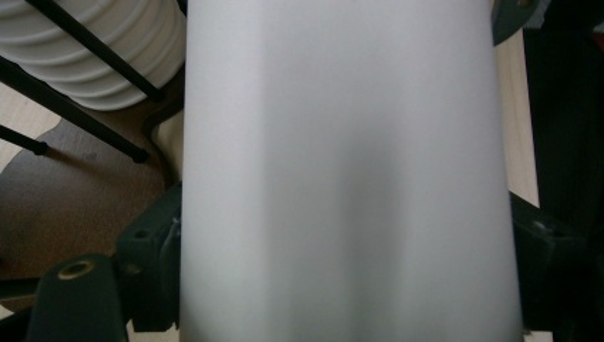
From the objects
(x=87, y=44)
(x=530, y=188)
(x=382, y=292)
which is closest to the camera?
(x=382, y=292)

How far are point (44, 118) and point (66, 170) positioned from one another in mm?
55

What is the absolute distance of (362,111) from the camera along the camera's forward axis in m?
0.05

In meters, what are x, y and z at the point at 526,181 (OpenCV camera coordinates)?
(0.113, 0.005, 0.155)

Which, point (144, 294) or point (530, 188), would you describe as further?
point (530, 188)

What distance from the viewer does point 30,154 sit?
17.9 centimetres

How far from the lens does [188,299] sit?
5.8 cm

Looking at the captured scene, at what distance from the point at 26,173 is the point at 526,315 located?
0.767ft

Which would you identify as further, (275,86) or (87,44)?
(87,44)

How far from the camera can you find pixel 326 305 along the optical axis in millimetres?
50

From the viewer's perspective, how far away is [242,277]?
0.05 metres

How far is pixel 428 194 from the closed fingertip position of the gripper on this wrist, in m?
0.06

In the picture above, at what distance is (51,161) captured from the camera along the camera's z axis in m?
0.18

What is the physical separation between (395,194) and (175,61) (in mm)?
171

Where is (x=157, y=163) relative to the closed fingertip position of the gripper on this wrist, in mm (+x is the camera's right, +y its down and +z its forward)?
(-89, -12, 55)

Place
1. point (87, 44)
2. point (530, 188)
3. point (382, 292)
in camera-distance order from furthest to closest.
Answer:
point (530, 188) → point (87, 44) → point (382, 292)

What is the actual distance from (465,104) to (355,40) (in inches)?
0.87

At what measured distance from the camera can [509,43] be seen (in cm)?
18.1

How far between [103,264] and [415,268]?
0.182ft

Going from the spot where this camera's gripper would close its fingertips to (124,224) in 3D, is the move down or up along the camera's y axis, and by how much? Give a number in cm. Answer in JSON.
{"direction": "down", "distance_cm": 2.0}

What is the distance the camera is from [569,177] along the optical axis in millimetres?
191

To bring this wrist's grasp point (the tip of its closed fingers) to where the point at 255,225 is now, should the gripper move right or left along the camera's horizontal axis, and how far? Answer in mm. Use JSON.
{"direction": "left", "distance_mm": 17}

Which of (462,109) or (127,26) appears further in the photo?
(127,26)

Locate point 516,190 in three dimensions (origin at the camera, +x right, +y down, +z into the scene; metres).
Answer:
(0.107, 0.009, 0.154)

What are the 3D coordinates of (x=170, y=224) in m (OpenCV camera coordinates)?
(-0.027, 0.011, 0.064)

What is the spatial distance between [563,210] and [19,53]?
0.986 feet

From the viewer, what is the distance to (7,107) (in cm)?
20.6
